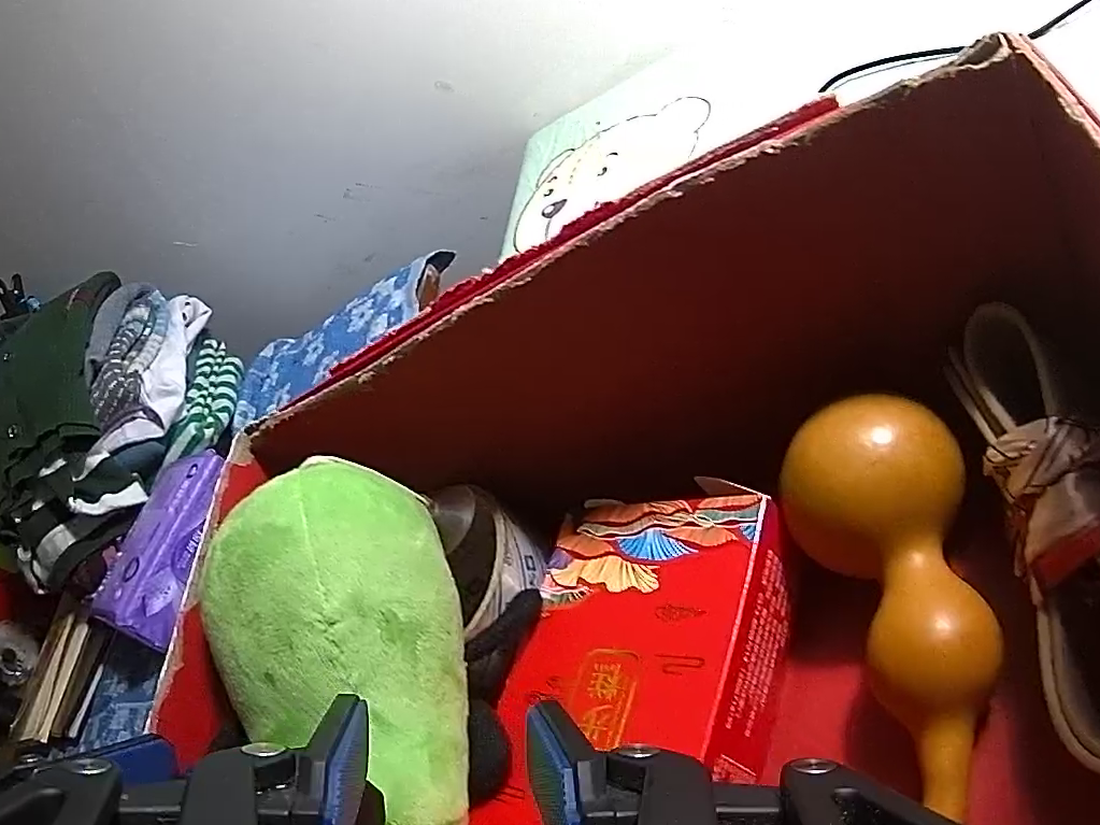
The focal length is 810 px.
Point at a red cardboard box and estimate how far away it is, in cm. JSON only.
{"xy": [659, 638], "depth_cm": 22.6}
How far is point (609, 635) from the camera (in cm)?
24.0
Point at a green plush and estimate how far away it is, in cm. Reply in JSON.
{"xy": [330, 594], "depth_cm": 21.9}
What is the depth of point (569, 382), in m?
0.248
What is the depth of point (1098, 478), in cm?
14.7
